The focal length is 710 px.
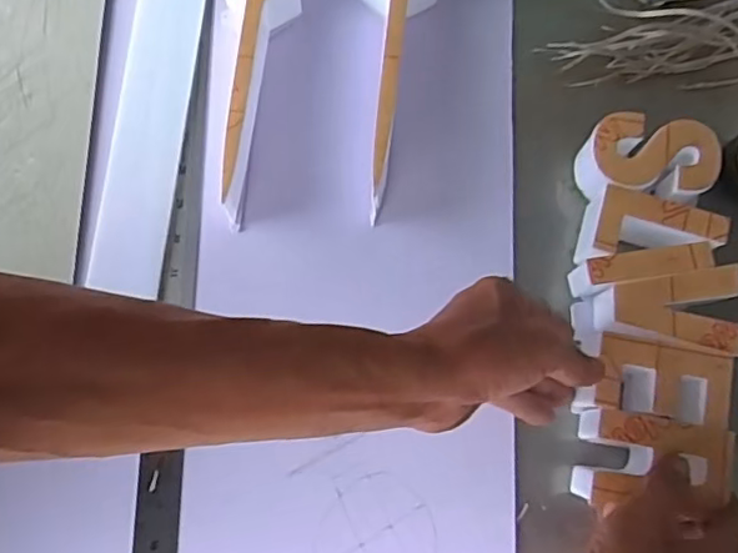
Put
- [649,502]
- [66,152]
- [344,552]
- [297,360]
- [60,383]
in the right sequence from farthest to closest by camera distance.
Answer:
[66,152] → [344,552] → [649,502] → [297,360] → [60,383]

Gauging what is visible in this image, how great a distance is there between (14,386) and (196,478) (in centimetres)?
19.9

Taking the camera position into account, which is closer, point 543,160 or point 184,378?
point 184,378

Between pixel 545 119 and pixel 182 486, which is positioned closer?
pixel 182 486

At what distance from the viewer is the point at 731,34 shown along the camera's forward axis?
53.5 cm

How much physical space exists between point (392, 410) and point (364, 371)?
1.04 inches

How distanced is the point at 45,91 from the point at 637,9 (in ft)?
1.487

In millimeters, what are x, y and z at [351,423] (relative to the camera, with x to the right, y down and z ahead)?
(-9, 73, 352)

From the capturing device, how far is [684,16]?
0.537 meters

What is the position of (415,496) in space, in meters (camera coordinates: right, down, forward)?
(0.030, 0.142, 0.459)

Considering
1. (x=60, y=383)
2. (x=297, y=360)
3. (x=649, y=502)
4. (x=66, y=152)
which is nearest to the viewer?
(x=60, y=383)

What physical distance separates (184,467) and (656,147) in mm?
378

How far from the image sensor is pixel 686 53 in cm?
52.9

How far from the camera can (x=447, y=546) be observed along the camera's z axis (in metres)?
0.451

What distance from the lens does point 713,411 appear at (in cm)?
43.4

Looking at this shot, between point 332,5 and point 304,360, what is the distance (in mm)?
332

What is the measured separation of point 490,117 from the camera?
0.515m

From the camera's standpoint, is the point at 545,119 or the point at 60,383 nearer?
the point at 60,383

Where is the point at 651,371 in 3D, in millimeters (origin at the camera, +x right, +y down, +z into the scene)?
(176, 59, 441)

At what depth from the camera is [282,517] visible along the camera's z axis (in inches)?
18.04

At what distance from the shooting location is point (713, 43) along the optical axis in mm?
534

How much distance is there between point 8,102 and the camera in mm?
517

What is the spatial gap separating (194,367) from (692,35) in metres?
0.448
